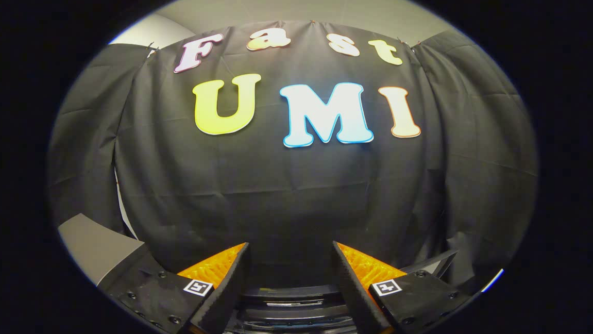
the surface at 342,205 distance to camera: 642 mm.
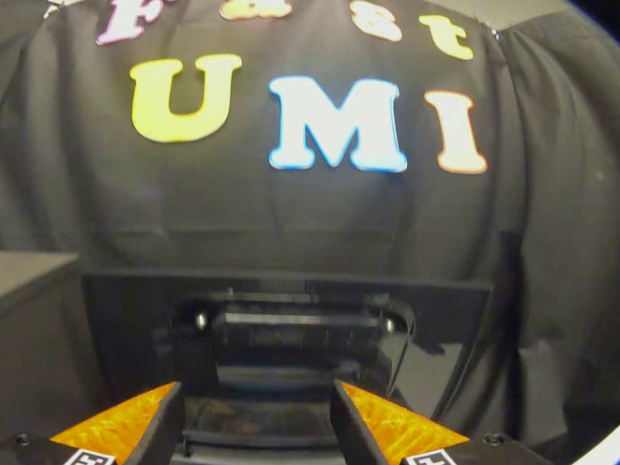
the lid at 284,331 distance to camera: 227 mm.
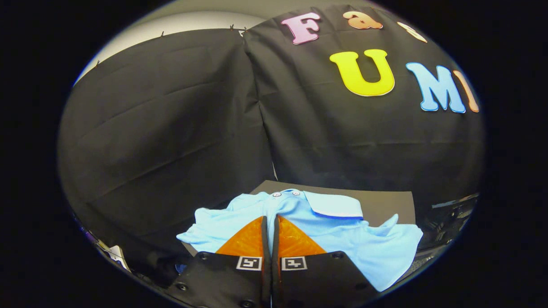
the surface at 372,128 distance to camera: 599 mm.
